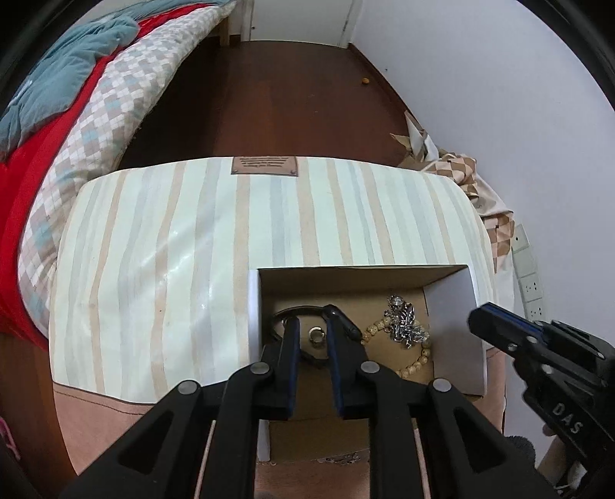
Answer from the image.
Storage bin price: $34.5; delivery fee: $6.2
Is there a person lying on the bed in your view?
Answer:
No, nobody is there.
Which one is more distant from the lens: the open cardboard box located at (454, 284) or the spot at pixel (496, 367)?
Answer:
the spot at pixel (496, 367)
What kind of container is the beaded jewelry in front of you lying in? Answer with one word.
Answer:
Box
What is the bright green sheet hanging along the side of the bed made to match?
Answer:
The sheet is red, not green.
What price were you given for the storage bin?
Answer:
$34.5
Need depth of the spot at pixel (358, 228) from the camera.
Answer:
23.8 cm
